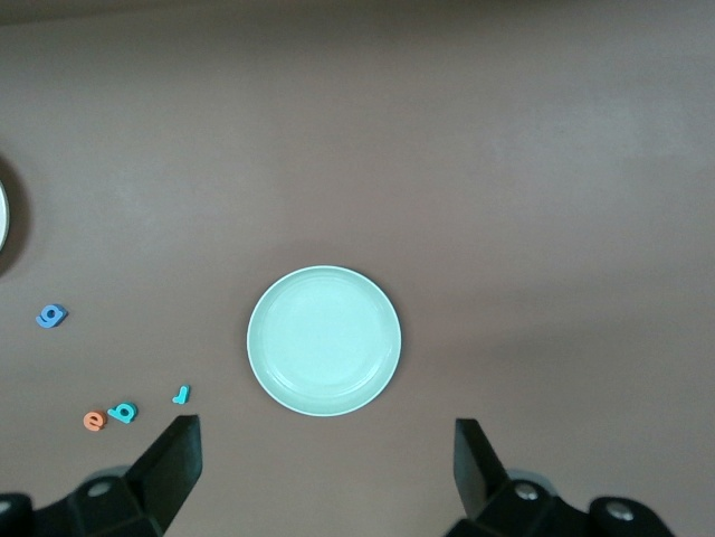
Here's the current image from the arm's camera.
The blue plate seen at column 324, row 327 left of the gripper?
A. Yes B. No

A

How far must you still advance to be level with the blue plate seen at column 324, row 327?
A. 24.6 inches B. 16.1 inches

B

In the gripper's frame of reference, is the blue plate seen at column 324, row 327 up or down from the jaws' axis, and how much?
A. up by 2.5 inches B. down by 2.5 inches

B

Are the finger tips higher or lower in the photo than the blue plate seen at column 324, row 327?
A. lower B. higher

A

